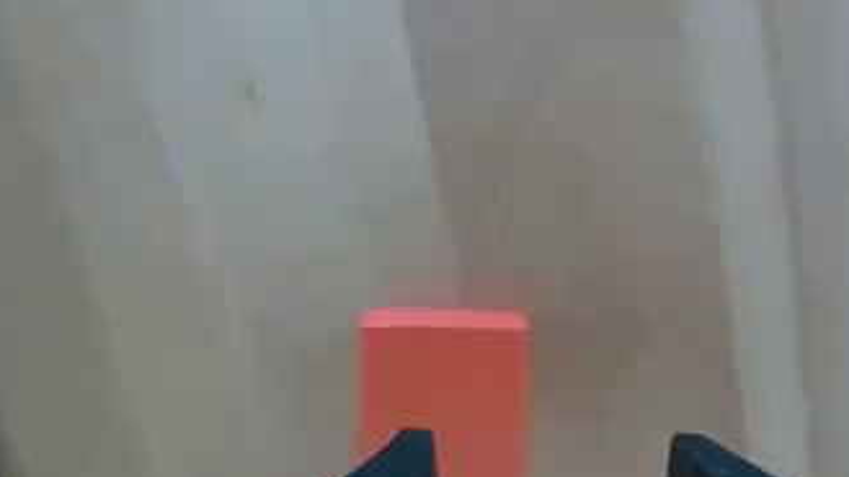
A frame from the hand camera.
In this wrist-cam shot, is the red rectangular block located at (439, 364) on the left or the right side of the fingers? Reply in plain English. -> Aligning the TCP with the red rectangular block located at (439, 364) requires a shift to the left.
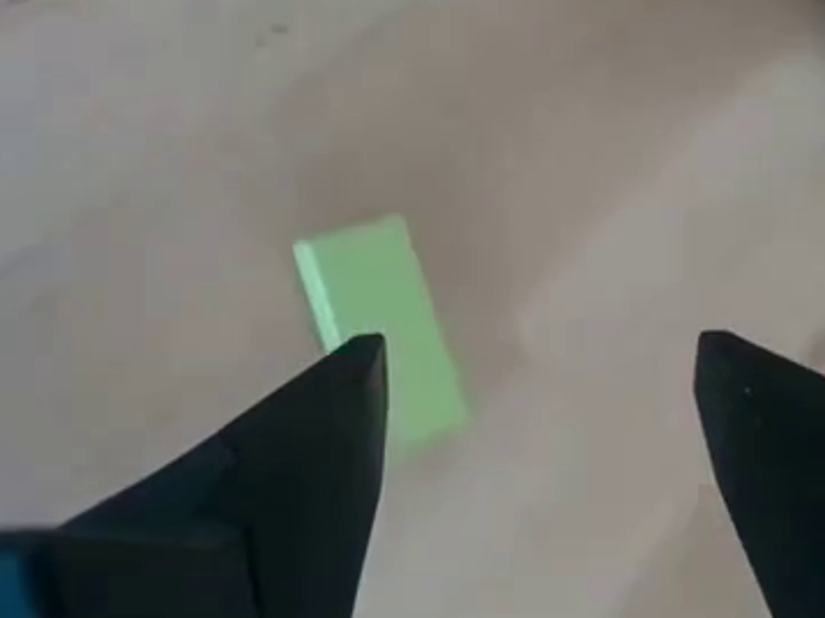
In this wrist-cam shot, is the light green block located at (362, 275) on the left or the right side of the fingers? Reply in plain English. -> Aligning the TCP with the light green block located at (362, 275) requires a shift to the left.
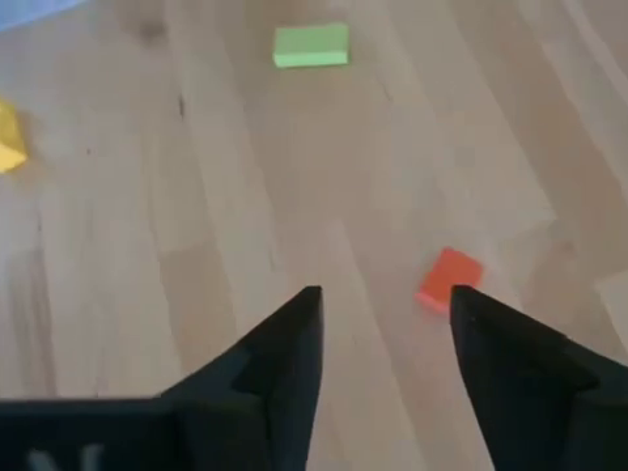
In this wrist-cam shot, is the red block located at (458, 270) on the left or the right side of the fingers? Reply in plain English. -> Aligning the TCP with the red block located at (458, 270) requires a shift to the right.
